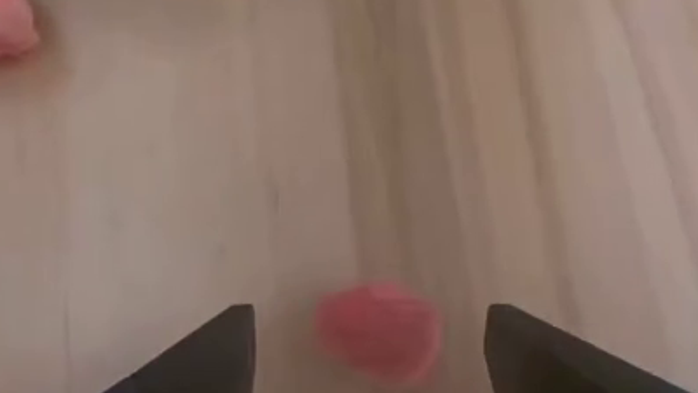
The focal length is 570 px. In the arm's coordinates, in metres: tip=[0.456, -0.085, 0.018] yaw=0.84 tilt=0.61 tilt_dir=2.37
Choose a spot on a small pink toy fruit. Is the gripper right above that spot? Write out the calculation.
Small pink toy fruit: at (377, 332)
Going straight down, the gripper lands at: (376, 325)
Gap right in the image ≈ 0.000 m
Gap up in the image ≈ -0.001 m
Image right, in the arm's axes = (cos(yaw), sin(yaw)) = (cos(0.84), sin(0.84)) = (0.667, 0.745)
Image up, in the arm's axes = (-sin(yaw), cos(yaw)) = (-0.745, 0.667)
Move = gap right × image right + gap up × image up = 0.000 × (0.667, 0.745) + (-0.001) × (-0.745, 0.667) = (0.001, -0.001) m
Target = tip + move = (0.456, -0.085) + (0.001, -0.001) = (0.457, -0.086) m
Length of the move = √(0.001² + (-0.001)²) = 0.001 m
Lined up (within 0.02 m)? 0.001 < 0.02, so yes
